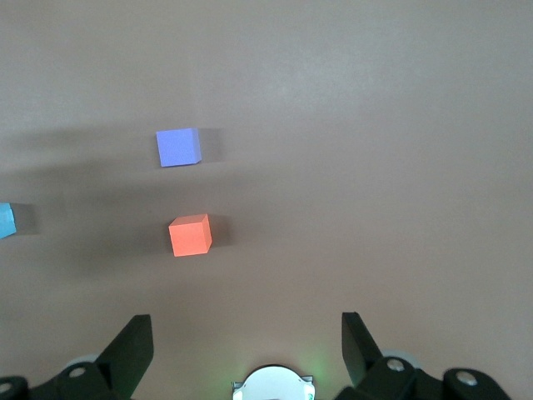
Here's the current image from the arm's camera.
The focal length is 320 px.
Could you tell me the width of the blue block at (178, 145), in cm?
7 centimetres

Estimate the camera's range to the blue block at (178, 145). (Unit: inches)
21 inches

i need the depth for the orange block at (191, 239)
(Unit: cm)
58 centimetres

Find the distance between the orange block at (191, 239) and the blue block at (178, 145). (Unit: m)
0.17 metres

